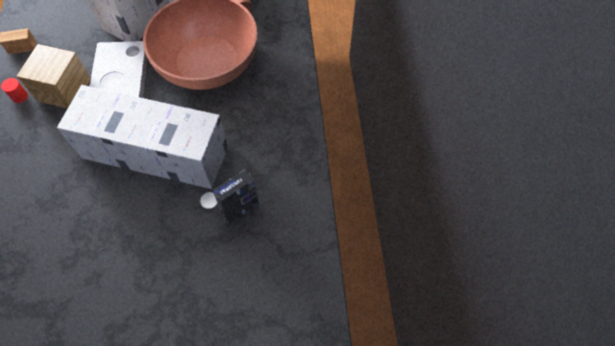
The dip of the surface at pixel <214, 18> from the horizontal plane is 51°.
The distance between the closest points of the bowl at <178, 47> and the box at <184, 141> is 5.6 cm.
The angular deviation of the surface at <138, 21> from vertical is 0°.
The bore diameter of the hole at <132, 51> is 2.3 cm.
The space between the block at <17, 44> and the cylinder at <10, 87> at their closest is 7.8 cm.
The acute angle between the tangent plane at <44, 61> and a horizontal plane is 0°.
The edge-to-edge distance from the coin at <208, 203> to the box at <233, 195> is 1.4 cm.
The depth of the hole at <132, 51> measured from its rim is 1.1 cm.
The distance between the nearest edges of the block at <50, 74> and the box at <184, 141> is 5.1 cm.
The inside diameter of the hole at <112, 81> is 3.8 cm.
